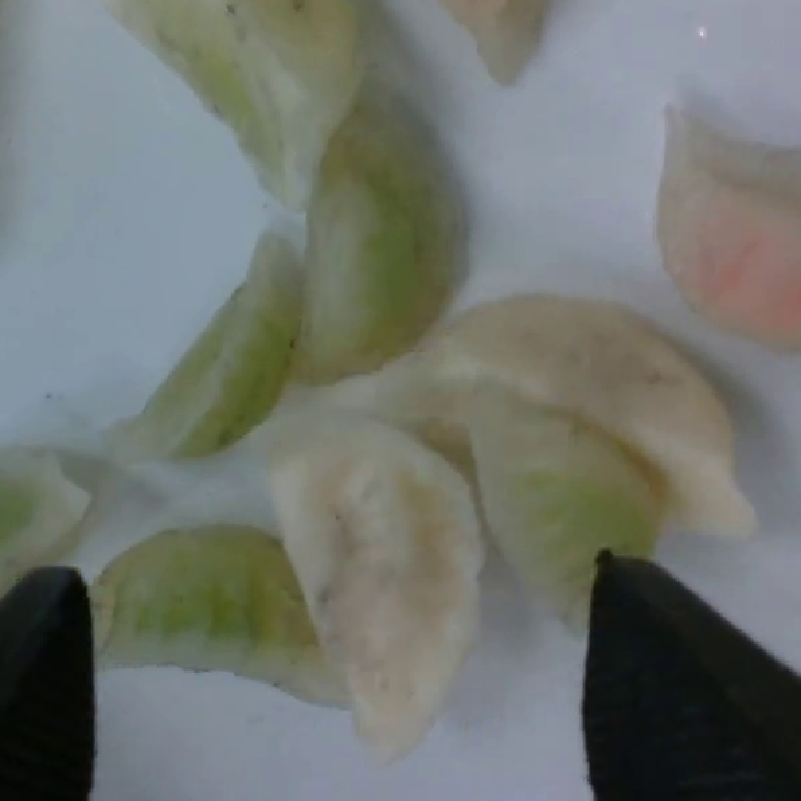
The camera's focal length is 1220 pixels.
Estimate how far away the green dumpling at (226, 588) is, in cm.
22.3
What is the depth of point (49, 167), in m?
0.221
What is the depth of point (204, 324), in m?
0.222
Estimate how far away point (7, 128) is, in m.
0.221
